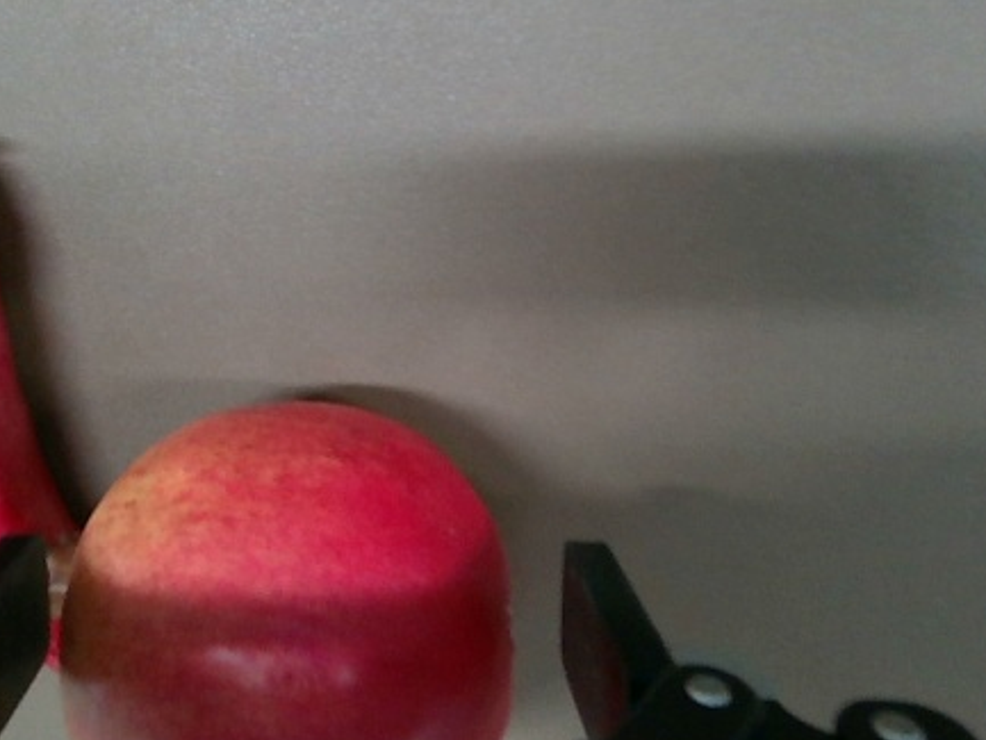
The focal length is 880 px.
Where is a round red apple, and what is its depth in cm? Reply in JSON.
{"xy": [285, 599], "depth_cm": 12.6}
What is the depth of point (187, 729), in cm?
12.3
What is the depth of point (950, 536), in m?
0.16
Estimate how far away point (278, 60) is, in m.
0.18
